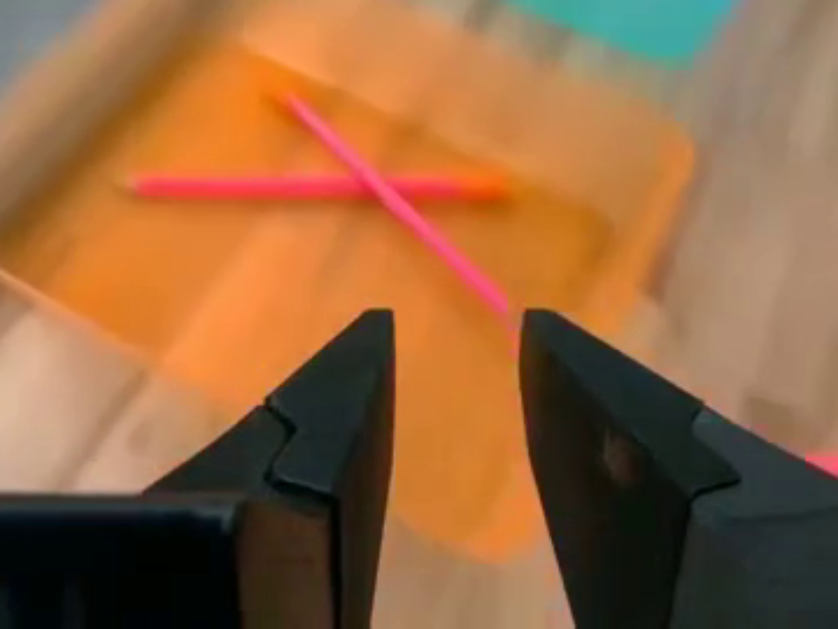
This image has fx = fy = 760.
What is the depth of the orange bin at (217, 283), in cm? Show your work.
True size ~ 19.7 cm
Opposite edges: (207, 397), (433, 16)
Size in the image = sqrt((433 - 207)**2 + (397 - 16)**2) = 443 px
Depth = focal length * true size / size in the image = 760 * 19.7 / 443 = 33.8 cm
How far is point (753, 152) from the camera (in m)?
0.373
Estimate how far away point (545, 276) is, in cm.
33.5
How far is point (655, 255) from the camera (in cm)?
34.4
